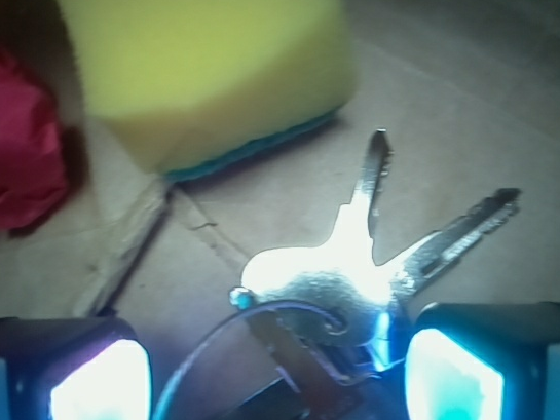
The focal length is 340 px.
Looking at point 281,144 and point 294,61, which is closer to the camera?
point 294,61

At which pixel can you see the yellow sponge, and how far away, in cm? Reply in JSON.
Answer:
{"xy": [204, 62], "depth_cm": 5.3}

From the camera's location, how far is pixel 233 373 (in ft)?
0.250

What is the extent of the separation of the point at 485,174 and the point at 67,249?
0.102 meters

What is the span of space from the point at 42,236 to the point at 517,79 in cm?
12.3

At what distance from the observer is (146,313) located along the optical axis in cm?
7.8

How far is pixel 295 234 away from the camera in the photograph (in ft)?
0.265

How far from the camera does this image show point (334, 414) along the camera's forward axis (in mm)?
76

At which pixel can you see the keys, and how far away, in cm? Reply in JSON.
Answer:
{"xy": [360, 266], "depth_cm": 7.9}

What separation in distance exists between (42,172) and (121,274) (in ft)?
0.095

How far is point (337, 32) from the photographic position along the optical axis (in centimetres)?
5.8

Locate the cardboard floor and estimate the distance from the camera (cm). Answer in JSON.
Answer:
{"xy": [461, 104], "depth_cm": 8.2}

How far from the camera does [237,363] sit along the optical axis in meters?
0.076

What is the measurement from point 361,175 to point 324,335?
0.039 meters

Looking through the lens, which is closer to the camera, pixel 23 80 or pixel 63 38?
pixel 23 80

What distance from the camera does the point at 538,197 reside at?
78 mm

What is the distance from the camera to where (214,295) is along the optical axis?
7.9cm

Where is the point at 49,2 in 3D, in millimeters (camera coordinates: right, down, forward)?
(-69, -63, 93)

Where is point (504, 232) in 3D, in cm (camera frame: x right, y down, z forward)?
(5.1, 0.5, 7.7)
